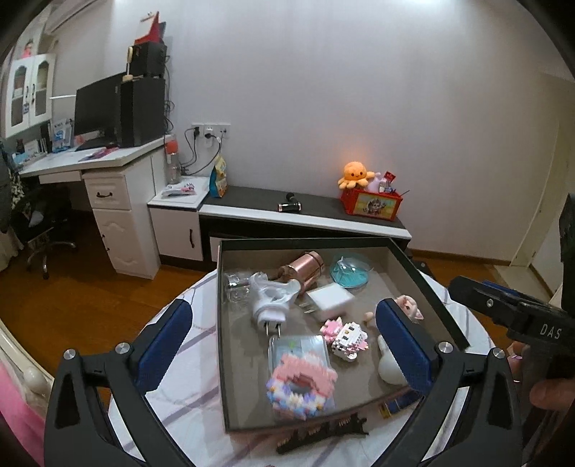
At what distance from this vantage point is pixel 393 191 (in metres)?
1.236

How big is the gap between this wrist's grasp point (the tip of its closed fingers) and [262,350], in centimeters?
13.2

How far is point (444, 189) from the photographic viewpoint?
52.33 inches

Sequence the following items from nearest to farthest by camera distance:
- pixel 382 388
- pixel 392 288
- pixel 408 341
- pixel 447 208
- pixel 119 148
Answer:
pixel 408 341
pixel 382 388
pixel 392 288
pixel 119 148
pixel 447 208

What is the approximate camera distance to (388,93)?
3.308 ft

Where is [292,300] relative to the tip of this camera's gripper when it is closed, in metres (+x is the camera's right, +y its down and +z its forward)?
(0.012, 0.035, 0.105)

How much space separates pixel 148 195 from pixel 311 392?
1.194 metres

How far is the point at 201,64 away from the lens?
0.928 meters

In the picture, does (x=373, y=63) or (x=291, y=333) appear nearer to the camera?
(x=291, y=333)

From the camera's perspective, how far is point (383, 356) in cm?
20.0

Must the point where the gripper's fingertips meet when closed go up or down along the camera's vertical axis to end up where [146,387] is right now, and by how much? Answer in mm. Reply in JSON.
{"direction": "down", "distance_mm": 20}

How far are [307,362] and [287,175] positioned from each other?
4.160 feet

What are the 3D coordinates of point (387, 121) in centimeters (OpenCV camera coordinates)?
(64.4, -70.3, 111.1)

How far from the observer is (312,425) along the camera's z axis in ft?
0.406

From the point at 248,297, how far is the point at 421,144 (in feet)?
4.864

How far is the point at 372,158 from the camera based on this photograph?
1252 millimetres

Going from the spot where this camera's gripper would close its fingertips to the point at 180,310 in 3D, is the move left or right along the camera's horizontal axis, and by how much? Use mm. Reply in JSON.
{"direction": "left", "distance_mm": 48}

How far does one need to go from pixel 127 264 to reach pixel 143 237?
0.239 meters

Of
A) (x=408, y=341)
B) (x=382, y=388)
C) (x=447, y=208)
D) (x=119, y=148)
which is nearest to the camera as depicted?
(x=408, y=341)

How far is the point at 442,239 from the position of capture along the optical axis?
1.579 m

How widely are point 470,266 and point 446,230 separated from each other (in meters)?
0.634

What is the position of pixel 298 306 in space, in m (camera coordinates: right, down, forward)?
(0.021, 0.093, 0.281)

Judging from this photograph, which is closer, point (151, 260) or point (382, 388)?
point (382, 388)

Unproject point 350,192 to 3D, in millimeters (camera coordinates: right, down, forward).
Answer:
(390, -249, 1200)

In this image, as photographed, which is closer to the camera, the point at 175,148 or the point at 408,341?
the point at 408,341

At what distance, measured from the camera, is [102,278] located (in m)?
1.045

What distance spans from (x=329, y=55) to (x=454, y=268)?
1994mm
